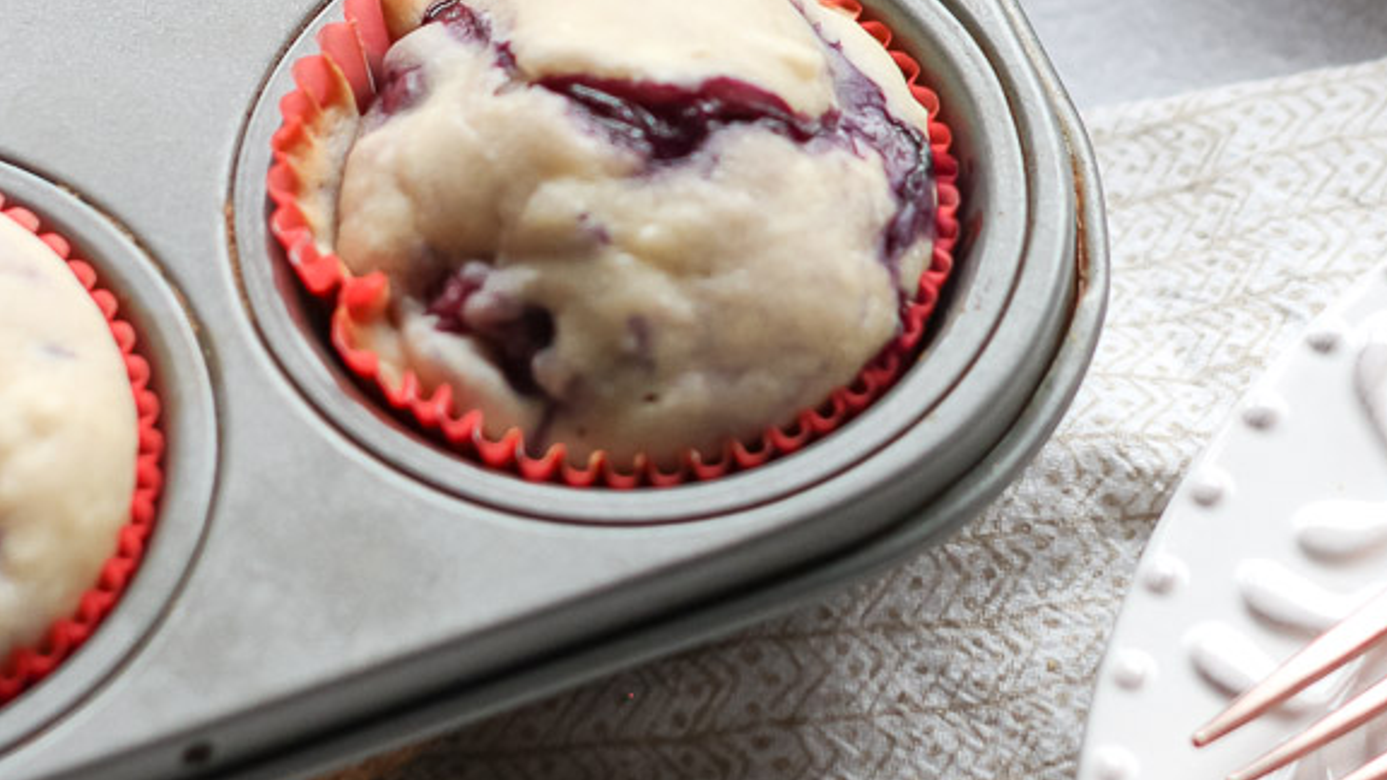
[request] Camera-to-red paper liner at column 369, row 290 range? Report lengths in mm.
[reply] Its depth is about 389 mm.
